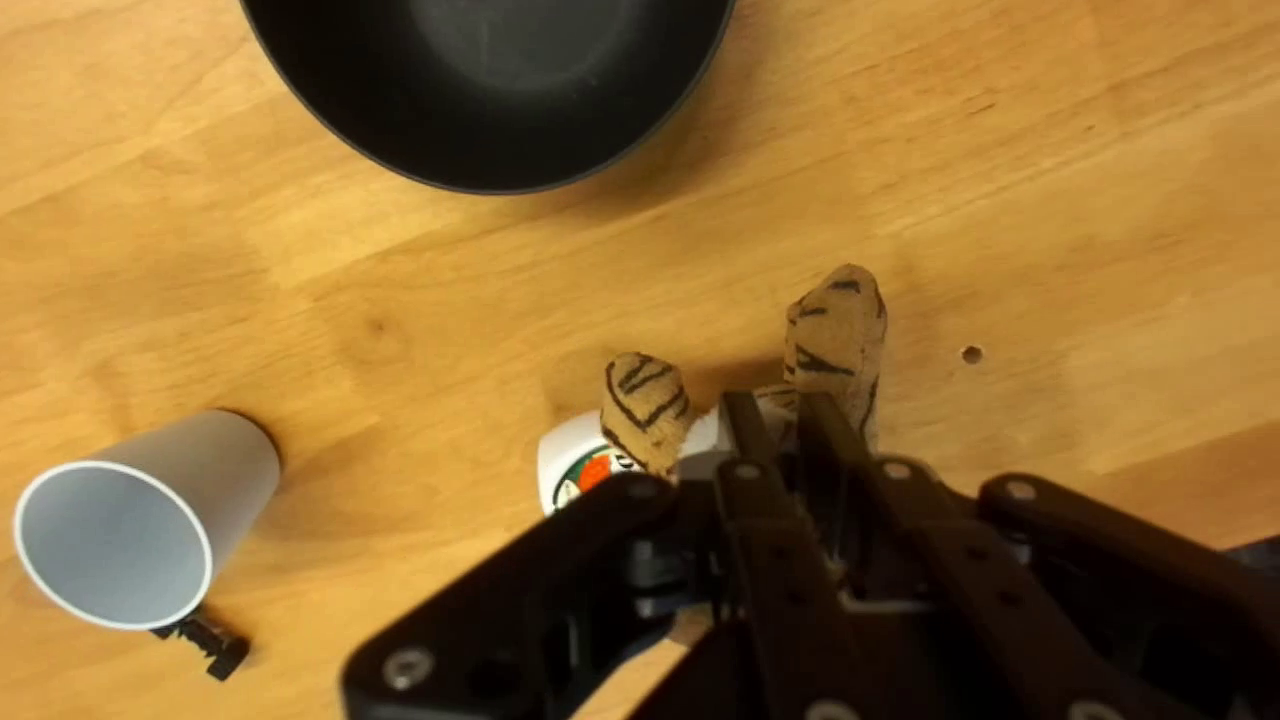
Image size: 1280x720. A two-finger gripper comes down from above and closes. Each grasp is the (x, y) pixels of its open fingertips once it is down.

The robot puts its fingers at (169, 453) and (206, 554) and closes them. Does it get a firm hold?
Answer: No

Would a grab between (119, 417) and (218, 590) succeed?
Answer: Yes

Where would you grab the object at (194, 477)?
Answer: [[79, 435], [237, 581]]

